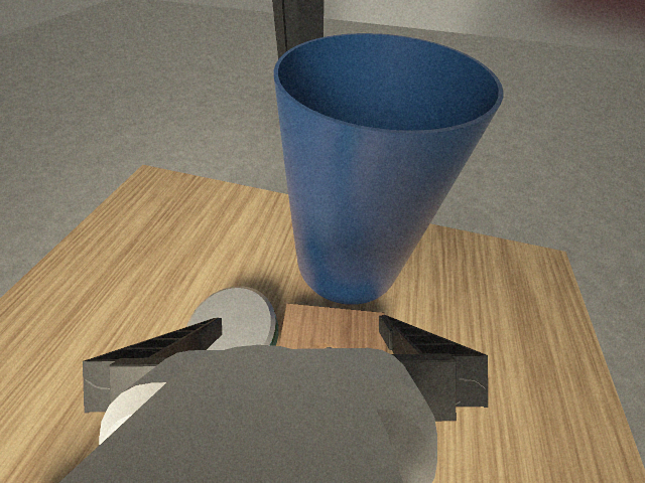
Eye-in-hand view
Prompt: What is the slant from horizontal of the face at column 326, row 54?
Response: 90°

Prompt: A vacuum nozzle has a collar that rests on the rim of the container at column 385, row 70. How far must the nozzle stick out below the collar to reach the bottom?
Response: 20.7 centimetres

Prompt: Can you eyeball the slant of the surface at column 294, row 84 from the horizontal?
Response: 90°

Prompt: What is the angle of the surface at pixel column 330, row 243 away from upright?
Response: 0°

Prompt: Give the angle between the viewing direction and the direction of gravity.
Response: 35°

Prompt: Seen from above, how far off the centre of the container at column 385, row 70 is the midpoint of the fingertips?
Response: 13.4 centimetres

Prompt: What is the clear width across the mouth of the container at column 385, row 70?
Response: 13.0 centimetres

